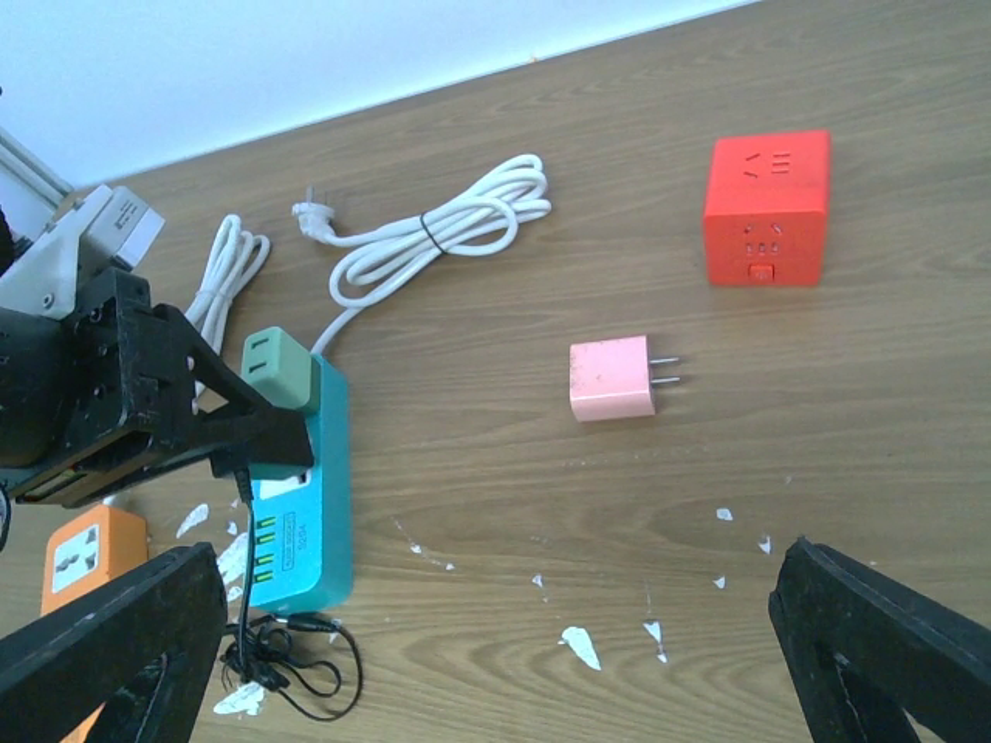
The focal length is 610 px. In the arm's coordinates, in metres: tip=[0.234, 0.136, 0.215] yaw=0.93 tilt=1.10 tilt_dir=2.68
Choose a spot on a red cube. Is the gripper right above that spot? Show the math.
Red cube: at (768, 178)
Where the gripper would land: (669, 714)
Gap right in the image ≈ 0.097 m
Gap up in the image ≈ 0.232 m
Image right, in the arm's axes = (cos(yaw), sin(yaw)) = (cos(0.93), sin(0.93)) = (0.598, 0.802)
Image up, in the arm's axes = (-sin(yaw), cos(yaw)) = (-0.802, 0.598)
Move = gap right * image right + gap up * image up = 0.097 * (0.598, 0.802) + 0.232 * (-0.802, 0.598) = (-0.128, 0.217) m
New position = tip + move = (0.234, 0.136) + (-0.128, 0.217) = (0.106, 0.353) m
Distance to move = sqrt((-0.128)^2 + 0.217^2) = 0.252 m
Lined up (within 0.02 m)? 0.252 >= 0.02, so no
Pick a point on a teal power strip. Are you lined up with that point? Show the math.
Teal power strip: at (304, 564)
Where the gripper would land: (669, 714)
Gap right in the image ≈ -0.172 m
Gap up in the image ≈ 0.074 m
Image right, in the arm's axes = (cos(yaw), sin(yaw)) = (cos(0.93), sin(0.93)) = (0.598, 0.802)
Image up, in the arm's axes = (-sin(yaw), cos(yaw)) = (-0.802, 0.598)
Move = gap right * image right + gap up * image up = -0.172 * (0.598, 0.802) + 0.074 * (-0.802, 0.598) = (-0.162, -0.094) m
New position = tip + move = (0.234, 0.136) + (-0.162, -0.094) = (0.072, 0.042) m
Distance to move = sqrt((-0.162)^2 + (-0.094)^2) = 0.187 m
Lined up (within 0.02 m)? 0.187 >= 0.02, so no
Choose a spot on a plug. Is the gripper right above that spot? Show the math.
Plug: at (613, 380)
Where the gripper would land: (669, 714)
Gap right in the image ≈ 0.000 m
Gap up in the image ≈ 0.151 m
Image right, in the arm's axes = (cos(yaw), sin(yaw)) = (cos(0.93), sin(0.93)) = (0.598, 0.802)
Image up, in the arm's axes = (-sin(yaw), cos(yaw)) = (-0.802, 0.598)
Move = gap right * image right + gap up * image up = 0.000 * (0.598, 0.802) + 0.151 * (-0.802, 0.598) = (-0.121, 0.090) m
New position = tip + move = (0.234, 0.136) + (-0.121, 0.090) = (0.113, 0.226) m
Distance to move = sqrt((-0.121)^2 + 0.090^2) = 0.151 m
Lined up (within 0.02 m)? 0.151 >= 0.02, so no
